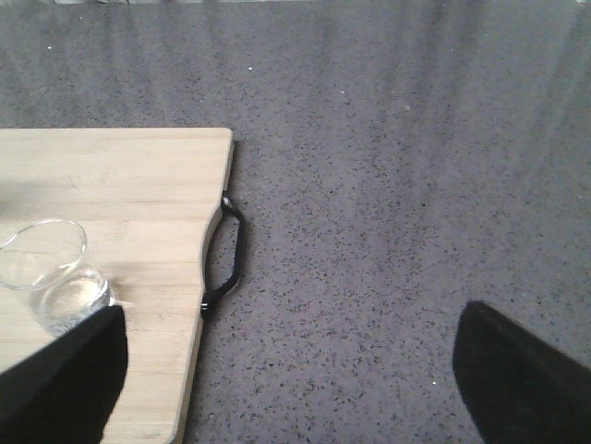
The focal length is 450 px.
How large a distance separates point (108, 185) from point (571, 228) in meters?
0.379

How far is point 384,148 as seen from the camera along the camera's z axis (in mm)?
437

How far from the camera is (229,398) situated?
27.5 cm

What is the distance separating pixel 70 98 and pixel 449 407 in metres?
0.483

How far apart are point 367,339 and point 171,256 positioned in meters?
0.150

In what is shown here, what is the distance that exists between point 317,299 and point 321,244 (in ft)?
0.165

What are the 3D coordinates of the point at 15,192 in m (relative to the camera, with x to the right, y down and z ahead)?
(-0.235, -0.016, 0.379)

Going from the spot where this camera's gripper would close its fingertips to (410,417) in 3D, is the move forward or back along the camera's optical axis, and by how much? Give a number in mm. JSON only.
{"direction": "forward", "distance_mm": 148}

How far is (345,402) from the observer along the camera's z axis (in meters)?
0.272

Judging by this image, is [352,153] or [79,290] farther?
[352,153]

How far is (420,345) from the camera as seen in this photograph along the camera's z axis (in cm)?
29.6

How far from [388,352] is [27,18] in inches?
27.07

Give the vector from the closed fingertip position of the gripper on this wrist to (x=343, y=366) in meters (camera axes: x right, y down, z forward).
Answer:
(0.028, 0.066, 0.170)

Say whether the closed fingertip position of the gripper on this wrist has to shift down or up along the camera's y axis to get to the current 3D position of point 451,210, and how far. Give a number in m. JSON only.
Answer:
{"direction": "up", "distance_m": 0.033}

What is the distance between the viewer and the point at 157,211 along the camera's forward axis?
360mm

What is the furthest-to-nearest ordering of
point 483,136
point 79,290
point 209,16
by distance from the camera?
point 209,16 > point 483,136 > point 79,290

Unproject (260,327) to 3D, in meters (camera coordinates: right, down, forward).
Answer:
(-0.026, 0.078, 0.307)

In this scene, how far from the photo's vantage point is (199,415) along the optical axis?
0.268 metres

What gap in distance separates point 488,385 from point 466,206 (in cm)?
30.0

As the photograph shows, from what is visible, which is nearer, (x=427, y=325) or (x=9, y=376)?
(x=9, y=376)

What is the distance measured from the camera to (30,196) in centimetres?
37.5

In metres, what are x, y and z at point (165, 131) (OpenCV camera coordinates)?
(-0.126, -0.076, 0.431)

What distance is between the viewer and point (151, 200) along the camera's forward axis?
1.209 ft

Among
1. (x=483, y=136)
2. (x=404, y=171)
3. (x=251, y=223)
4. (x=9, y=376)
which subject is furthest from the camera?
(x=483, y=136)

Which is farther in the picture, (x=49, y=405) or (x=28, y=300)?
(x=28, y=300)

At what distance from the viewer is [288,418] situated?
0.872 ft

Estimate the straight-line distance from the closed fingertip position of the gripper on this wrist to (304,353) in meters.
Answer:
0.186
